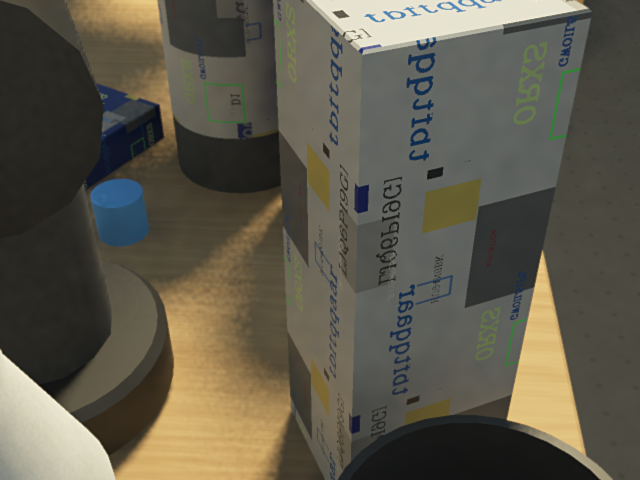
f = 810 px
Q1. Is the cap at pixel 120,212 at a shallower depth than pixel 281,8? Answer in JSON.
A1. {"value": false}

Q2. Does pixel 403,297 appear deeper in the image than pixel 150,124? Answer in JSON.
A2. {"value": false}

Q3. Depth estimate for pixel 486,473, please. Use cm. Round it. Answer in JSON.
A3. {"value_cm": 26}

